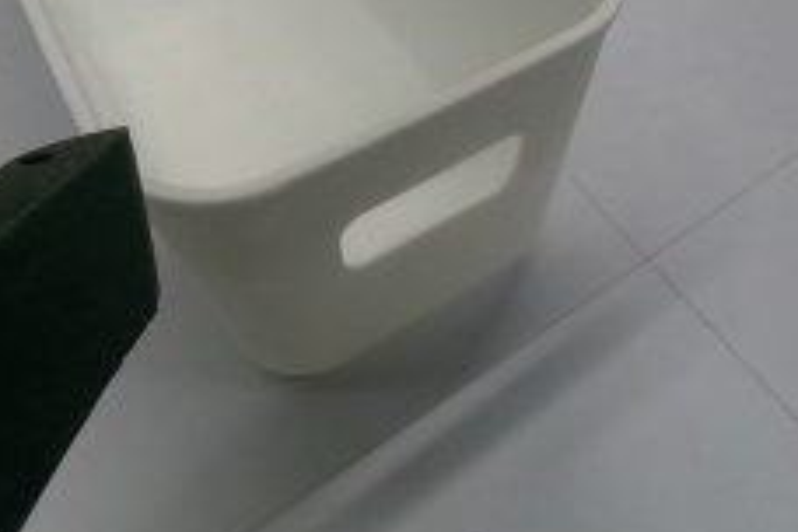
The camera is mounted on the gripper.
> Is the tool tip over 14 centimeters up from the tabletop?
No
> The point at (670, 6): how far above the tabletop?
Approx. 0.0 centimeters
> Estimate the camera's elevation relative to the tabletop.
Approx. 18.8 centimeters
